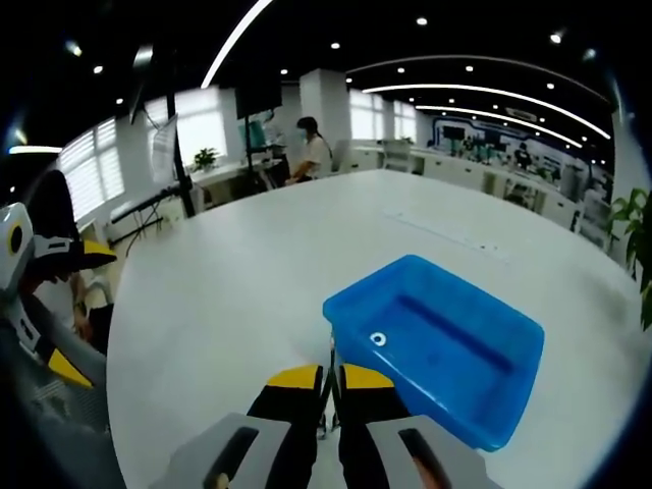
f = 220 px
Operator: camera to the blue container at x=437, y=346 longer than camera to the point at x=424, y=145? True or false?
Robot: False.
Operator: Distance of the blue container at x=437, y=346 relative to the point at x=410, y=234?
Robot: 0.25 meters.
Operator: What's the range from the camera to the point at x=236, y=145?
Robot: 3.50 meters.
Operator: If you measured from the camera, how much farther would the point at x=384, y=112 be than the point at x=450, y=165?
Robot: 2.73 meters.
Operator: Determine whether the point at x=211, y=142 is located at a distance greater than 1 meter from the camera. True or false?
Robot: True.
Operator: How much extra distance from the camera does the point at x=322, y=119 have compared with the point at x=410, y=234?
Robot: 2.99 meters.
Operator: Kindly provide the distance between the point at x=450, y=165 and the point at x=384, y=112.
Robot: 4.07 meters.
